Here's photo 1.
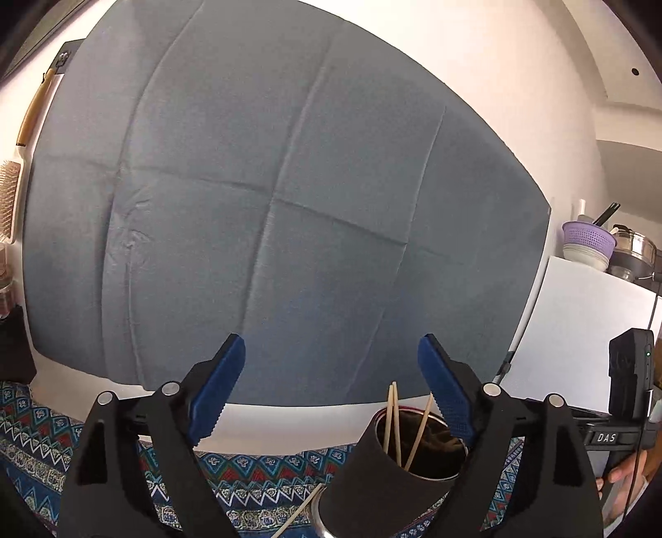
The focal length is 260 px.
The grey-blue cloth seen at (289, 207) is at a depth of 293 millimeters.
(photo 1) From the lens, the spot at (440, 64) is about 311 millimeters away.
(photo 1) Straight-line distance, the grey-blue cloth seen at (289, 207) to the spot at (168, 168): 154 millimeters.
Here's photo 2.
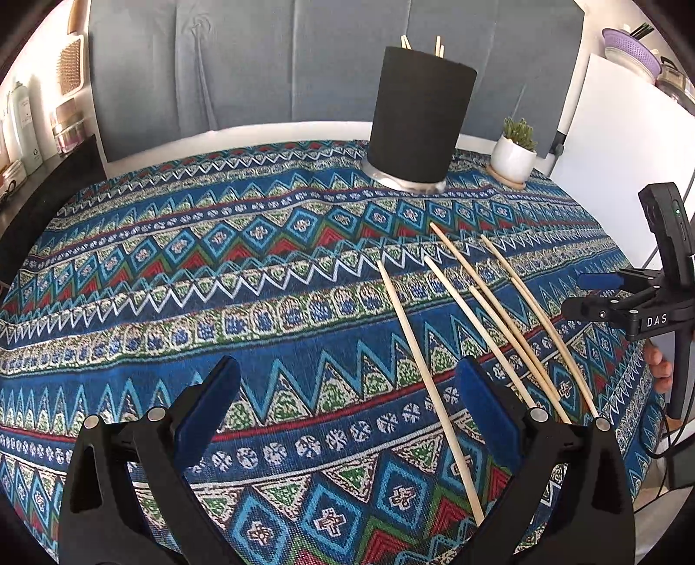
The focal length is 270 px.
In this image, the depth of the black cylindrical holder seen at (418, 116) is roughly 232 millimeters.
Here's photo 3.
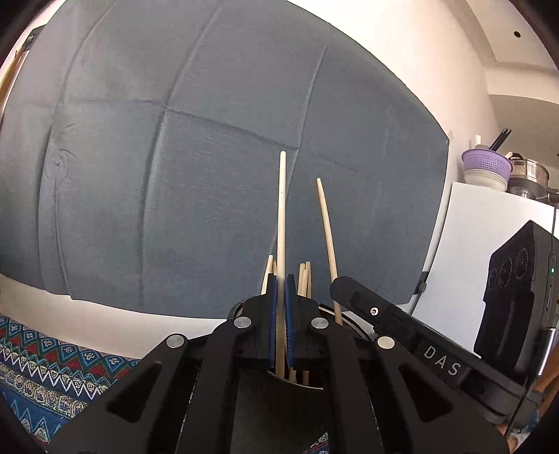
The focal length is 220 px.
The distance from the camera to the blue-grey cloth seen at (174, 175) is 256 millimeters.
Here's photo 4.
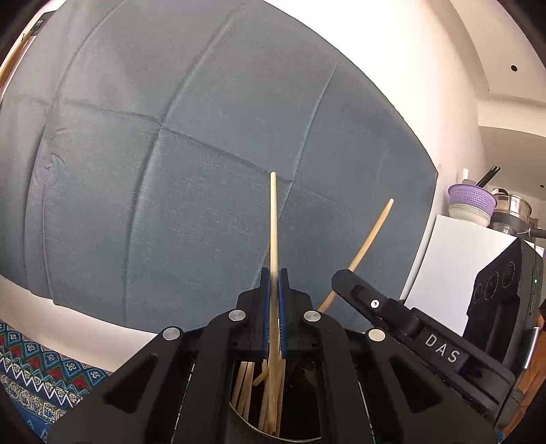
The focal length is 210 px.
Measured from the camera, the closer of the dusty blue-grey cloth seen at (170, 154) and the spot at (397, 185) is the dusty blue-grey cloth seen at (170, 154).
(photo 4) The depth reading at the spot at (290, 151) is 310 millimeters.
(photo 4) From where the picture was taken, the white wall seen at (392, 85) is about 387 millimeters away.
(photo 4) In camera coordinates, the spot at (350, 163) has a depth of 370 millimeters.
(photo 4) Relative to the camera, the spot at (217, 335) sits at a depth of 67 millimeters.
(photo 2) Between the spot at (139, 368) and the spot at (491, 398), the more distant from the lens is the spot at (139, 368).
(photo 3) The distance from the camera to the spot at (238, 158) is 287 millimeters.
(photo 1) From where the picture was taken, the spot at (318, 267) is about 327 millimeters away.
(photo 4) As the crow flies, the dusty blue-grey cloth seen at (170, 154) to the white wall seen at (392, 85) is 531 millimeters.
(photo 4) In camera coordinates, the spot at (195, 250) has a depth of 277 millimeters.
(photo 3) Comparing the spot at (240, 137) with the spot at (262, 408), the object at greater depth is the spot at (240, 137).
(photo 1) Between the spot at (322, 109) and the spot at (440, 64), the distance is 264 millimeters.
